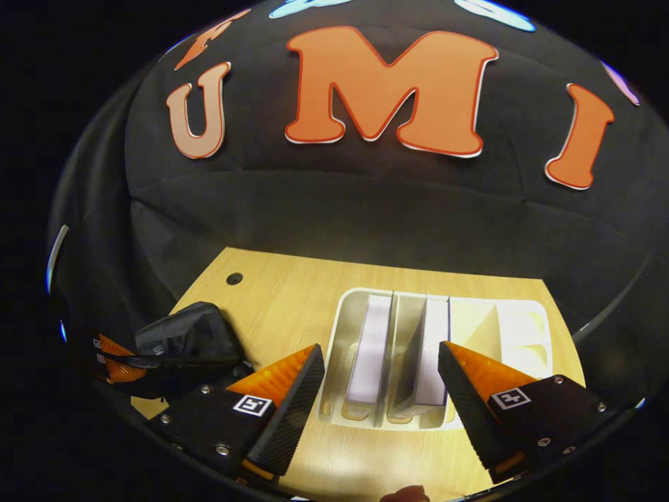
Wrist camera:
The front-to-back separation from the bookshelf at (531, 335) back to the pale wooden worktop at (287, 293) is 0.363 m.
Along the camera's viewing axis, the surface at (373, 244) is 0.558 m out.
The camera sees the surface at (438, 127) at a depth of 0.286 m.
